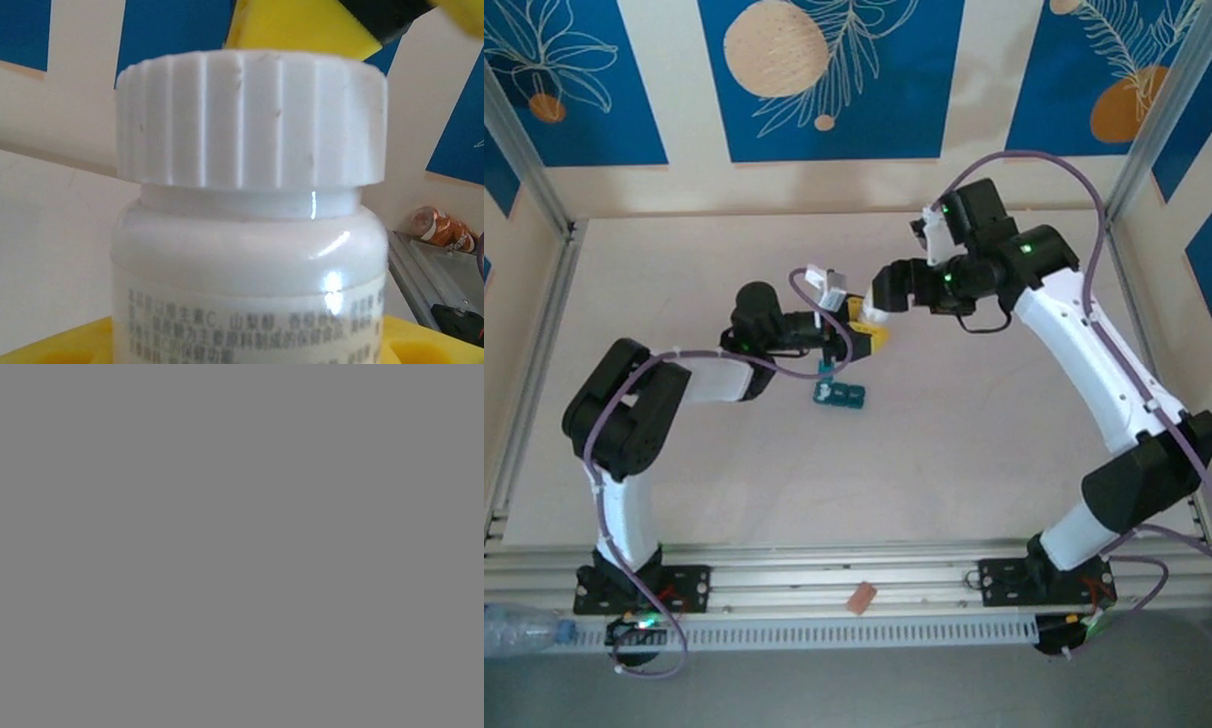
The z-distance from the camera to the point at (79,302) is 13.9in.
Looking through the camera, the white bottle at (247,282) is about 1.7in away.
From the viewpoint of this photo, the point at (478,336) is 17.8in away.
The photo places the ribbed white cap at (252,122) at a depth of 1.7in.
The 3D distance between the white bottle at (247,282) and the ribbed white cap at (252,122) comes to 0.7in.
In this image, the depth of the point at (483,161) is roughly 25.3in.
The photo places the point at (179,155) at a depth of 1.8in.
